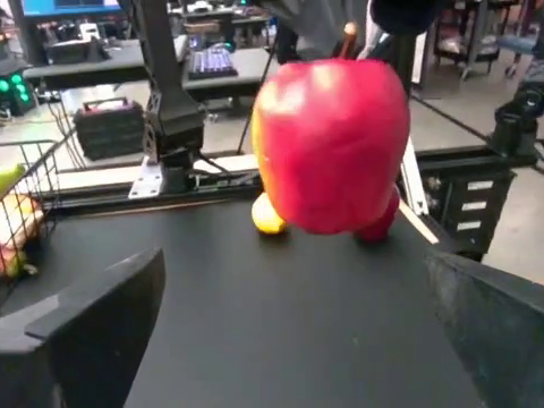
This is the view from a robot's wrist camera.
The red apple lies roughly 7.1 cm from the fingertips.
